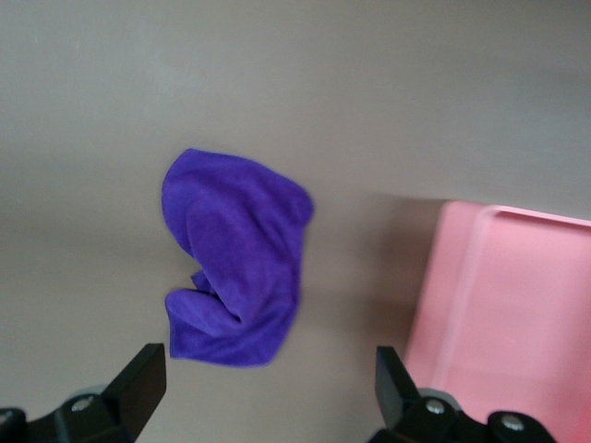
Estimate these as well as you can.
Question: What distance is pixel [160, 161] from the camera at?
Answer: It's roughly 381 millimeters from the lens.

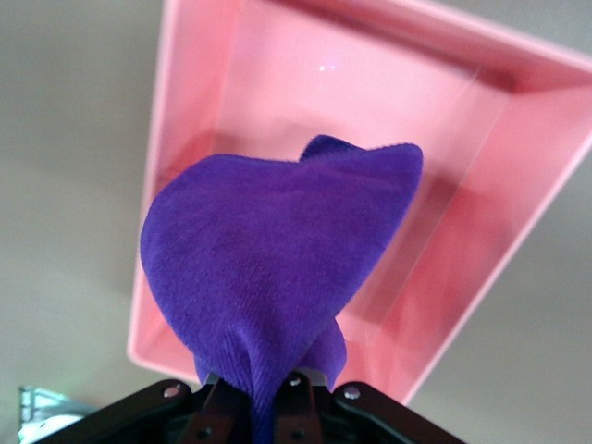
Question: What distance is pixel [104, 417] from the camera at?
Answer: It's roughly 98 millimeters from the lens.

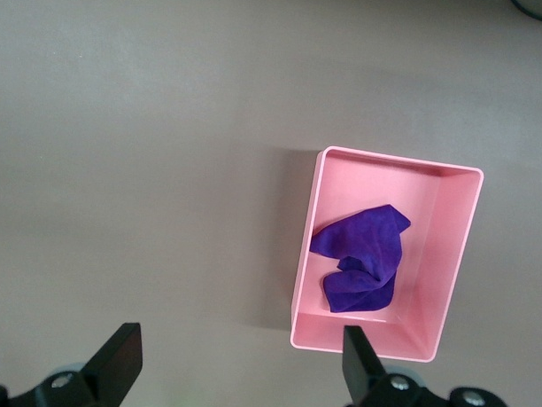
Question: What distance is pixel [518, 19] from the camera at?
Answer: It's roughly 554 millimeters from the lens.

